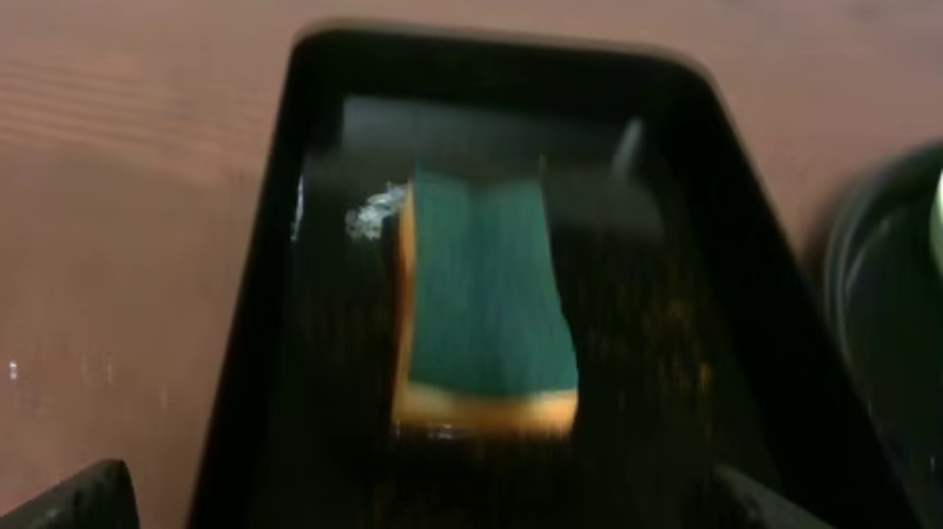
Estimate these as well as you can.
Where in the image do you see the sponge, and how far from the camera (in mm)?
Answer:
[482, 305], 216 mm
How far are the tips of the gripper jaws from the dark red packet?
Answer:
Not in view.
